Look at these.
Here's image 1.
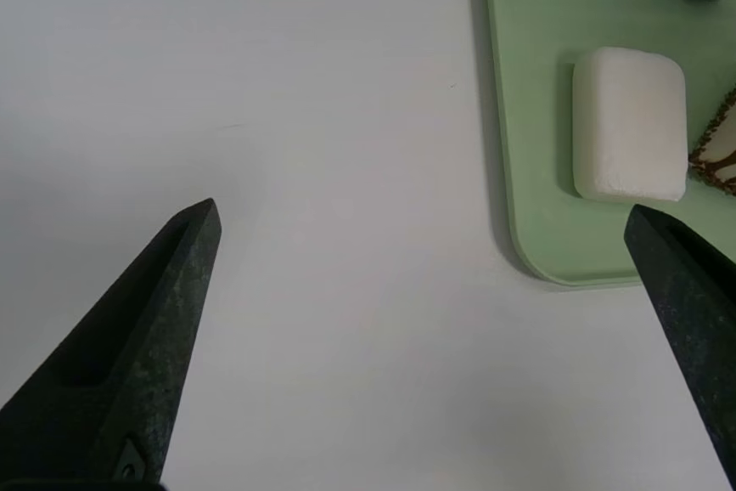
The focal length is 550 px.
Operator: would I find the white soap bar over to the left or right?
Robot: Right.
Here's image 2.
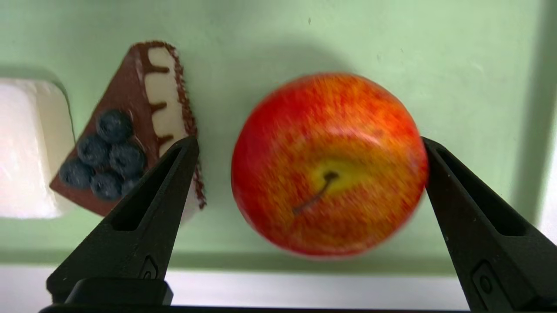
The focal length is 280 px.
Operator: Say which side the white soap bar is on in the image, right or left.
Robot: Left.
